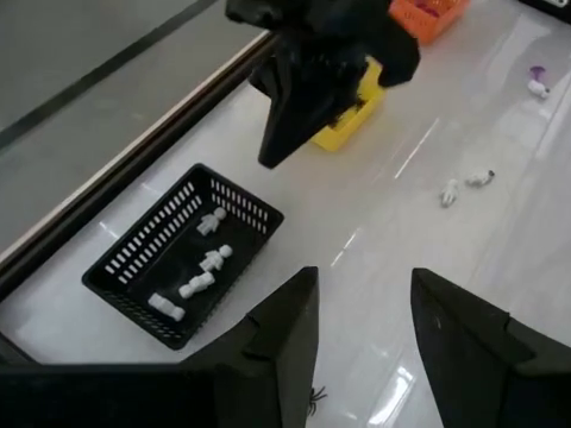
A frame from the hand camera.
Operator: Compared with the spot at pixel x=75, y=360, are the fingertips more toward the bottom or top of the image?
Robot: top
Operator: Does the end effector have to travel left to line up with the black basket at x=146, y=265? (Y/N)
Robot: Y
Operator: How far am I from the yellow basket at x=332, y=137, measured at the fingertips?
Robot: approx. 35.3 cm
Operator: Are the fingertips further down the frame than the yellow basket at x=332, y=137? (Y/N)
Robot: Y
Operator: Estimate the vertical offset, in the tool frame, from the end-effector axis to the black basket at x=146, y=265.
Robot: down: 12.4 cm
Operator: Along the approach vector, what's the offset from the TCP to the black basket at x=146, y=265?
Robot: approx. 25.2 cm
